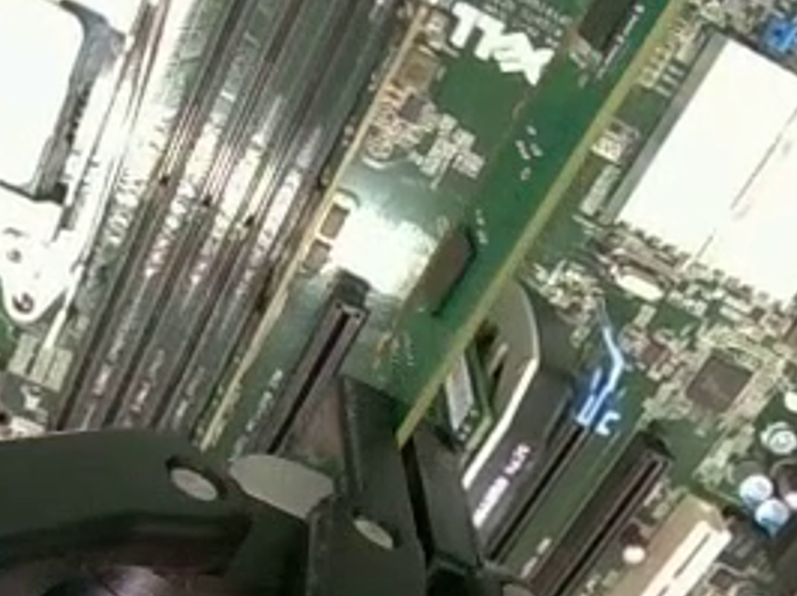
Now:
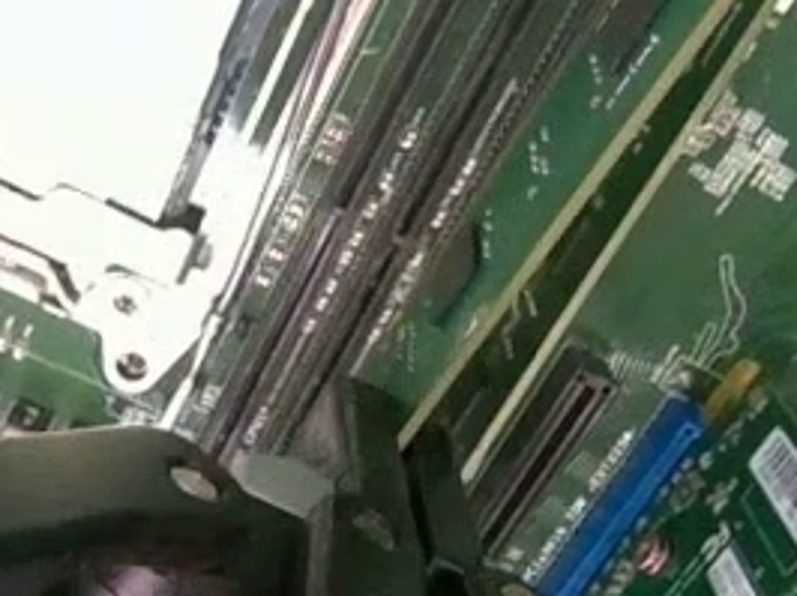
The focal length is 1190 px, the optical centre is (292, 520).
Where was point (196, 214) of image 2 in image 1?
[61, 190]
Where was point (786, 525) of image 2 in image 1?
[448, 398]
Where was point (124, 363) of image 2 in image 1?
[19, 301]
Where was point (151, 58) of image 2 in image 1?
[23, 82]
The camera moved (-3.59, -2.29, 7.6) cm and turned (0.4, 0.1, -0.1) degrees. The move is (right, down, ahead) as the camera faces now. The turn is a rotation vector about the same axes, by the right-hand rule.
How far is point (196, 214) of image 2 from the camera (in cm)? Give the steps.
In image 1: (61, 190)
Lens distortion: small
With the camera's turn undone = (61, 190) rotated by (-0.4, -0.1, 0.1) degrees = (60, 198)
Parallax in x = 60 − 196 = -136 px
Pixels from centre = 60 − 292 = -232 px
Depth = (focal length × move right − pixels from centre × move ahead) / parallax = (1190 × (-3.59) − (-232) × 7.6) / (-136) = (-4272.1 − (-1763.2)) / (-136) = -2508.9 / (-136) = 18.4 cm
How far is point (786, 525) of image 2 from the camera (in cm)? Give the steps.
In image 1: (448, 398)
Lens distortion: small
With the camera's turn undone = (448, 398) rotated by (-0.4, -0.1, 0.1) degrees = (446, 407)
Parallax in x = 446 − 786 = -340 px
Pixels from centre = 446 − 292 = 154 px
Depth = (focal length × move right − pixels from centre × move ahead) / parallax = (1190 × (-3.59) − 154 × 7.6) / (-340) = (-4272.1 − 1170.4) / (-340) = -5442.5 / (-340) = 16.0 cm
